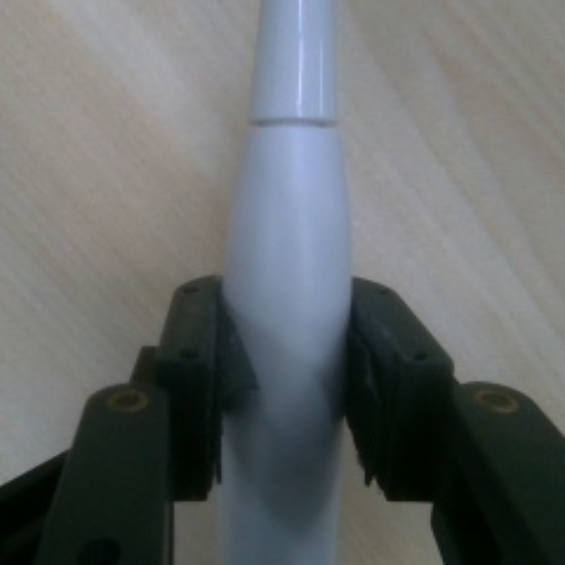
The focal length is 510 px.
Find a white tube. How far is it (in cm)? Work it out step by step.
Location: (288, 309)
Edge pixels: (224, 281), (349, 283)
Apparent size = sqrt((349 - 224)^2 + (283 - 281)^2) = 125 px
Physical size ≈ 2.1 cm
Depth = focal length * physical size / apparent size = 510 * 2.1 / 125 = 8.6 cm
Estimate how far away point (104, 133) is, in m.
0.12
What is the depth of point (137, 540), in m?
0.05
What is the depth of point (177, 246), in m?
0.12
